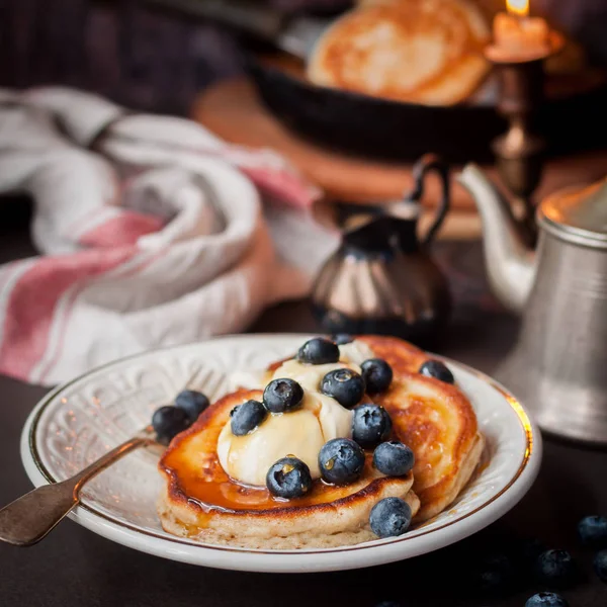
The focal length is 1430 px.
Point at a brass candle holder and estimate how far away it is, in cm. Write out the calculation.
Location: (521, 126)
Opposite edges: (523, 56), (527, 242)
Size in pixels = sqrt((527 - 523)^2 + (242 - 56)^2) = 186 px
True size: about 9.5 cm
Depth = focal length * true size / size in pixels = 1430 * 9.5 / 186 = 73.0 cm
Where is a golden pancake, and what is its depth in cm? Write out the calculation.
Location: (255, 507)
Opposite edges: (162, 474), (415, 511)
Size in pixels = sqrt((415 - 162)^2 + (511 - 474)^2) = 256 px
True size: about 8.7 cm
Depth = focal length * true size / size in pixels = 1430 * 8.7 / 256 = 48.6 cm
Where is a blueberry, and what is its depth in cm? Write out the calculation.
Location: (341, 461)
Opposite edges: (334, 484), (348, 438)
Size in pixels = sqrt((348 - 334)^2 + (484 - 438)^2) = 48 px
True size: about 1.6 cm
Depth = focal length * true size / size in pixels = 1430 * 1.6 / 48 = 47.7 cm
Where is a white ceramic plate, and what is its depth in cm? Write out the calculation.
Location: (139, 481)
Opposite edges: (21, 440), (531, 481)
Size in pixels = sqrt((531 - 21)^2 + (481 - 440)^2) = 512 px
True size: about 19.4 cm
Depth = focal length * true size / size in pixels = 1430 * 19.4 / 512 = 54.2 cm
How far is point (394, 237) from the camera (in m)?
0.689
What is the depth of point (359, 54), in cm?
87.0
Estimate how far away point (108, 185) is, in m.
0.801
